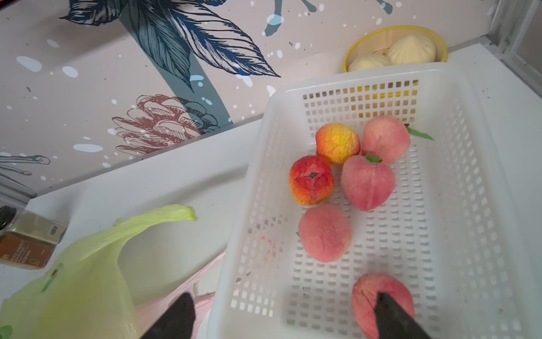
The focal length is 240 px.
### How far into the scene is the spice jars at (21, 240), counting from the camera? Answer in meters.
0.484 m

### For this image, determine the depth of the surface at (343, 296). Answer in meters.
0.295 m

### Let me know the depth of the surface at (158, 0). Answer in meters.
0.406 m

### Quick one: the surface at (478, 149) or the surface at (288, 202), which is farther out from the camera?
the surface at (288, 202)

